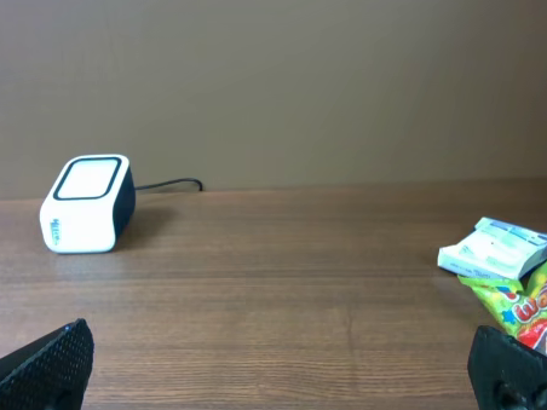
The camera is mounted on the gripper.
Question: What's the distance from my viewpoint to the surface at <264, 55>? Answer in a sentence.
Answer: From where the picture was taken, the surface at <264, 55> is about 0.536 m away.

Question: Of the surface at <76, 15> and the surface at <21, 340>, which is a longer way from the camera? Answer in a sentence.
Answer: Seen from the camera, of the surface at <76, 15> and the surface at <21, 340> the further one is the surface at <76, 15>.

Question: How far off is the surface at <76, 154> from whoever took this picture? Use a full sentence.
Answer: The distance between the camera and the surface at <76, 154> comes out to 0.607 m.

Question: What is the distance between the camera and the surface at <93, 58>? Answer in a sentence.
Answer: From the lens, the surface at <93, 58> is about 0.543 m away.

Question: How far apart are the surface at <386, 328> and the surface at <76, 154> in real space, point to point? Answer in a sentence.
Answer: The direct distance between the surface at <386, 328> and the surface at <76, 154> works out to 0.515 m.

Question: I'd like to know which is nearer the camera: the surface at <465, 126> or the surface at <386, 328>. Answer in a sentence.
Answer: The nearer to the camera, of the surface at <465, 126> and the surface at <386, 328>, is the surface at <386, 328>.

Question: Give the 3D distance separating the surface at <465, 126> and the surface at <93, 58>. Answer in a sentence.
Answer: distance from the surface at <465, 126> to the surface at <93, 58> is roughly 0.543 m

